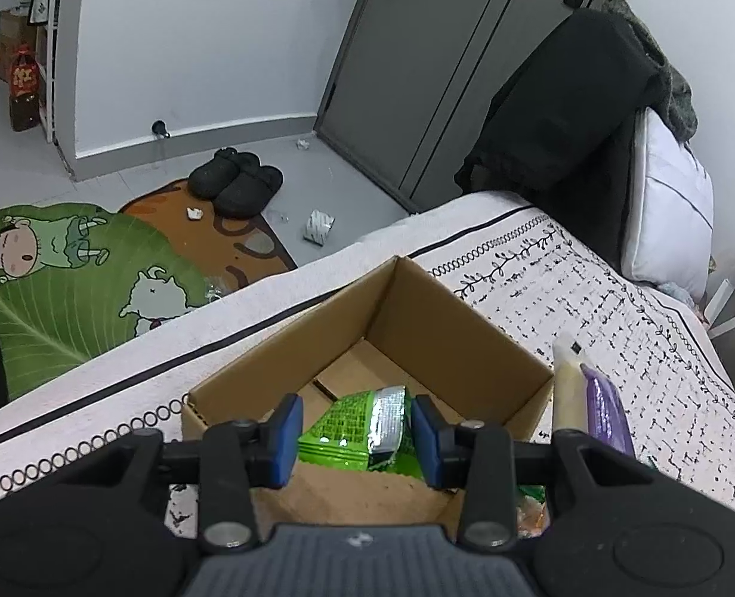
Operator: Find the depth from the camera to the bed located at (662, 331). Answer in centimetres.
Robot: Approximately 55.7 centimetres.
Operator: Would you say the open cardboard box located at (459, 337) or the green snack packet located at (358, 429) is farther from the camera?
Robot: The open cardboard box, it's more distant.
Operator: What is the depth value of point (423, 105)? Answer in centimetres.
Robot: About 130.0 centimetres from the camera.
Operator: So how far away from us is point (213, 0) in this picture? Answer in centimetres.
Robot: The camera is 94.7 centimetres from point (213, 0).
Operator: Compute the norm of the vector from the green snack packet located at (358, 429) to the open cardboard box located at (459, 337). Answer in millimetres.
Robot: They're about 203 millimetres apart.
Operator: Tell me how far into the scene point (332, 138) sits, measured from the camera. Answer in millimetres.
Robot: Estimated at 1586 millimetres.
